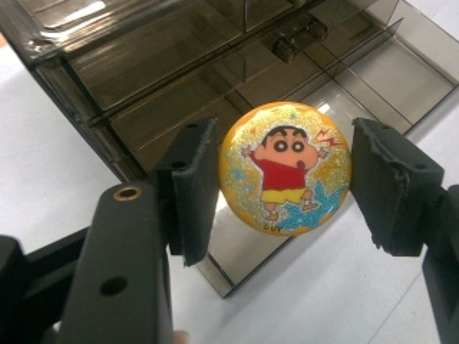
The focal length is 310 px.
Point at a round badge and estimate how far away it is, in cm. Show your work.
Position in the image: (283, 154)
Edges: (276, 234), (292, 104)
Size in pixels = sqrt((292 - 276)**2 + (234 - 104)**2) = 131 px
Actual size ~ 4.5 cm
Depth = focal length * actual size / size in pixels = 310 * 4.5 / 131 = 10.6 cm
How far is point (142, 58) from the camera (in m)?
0.113
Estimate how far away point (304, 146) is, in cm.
10.4
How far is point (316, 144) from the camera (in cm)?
10.5
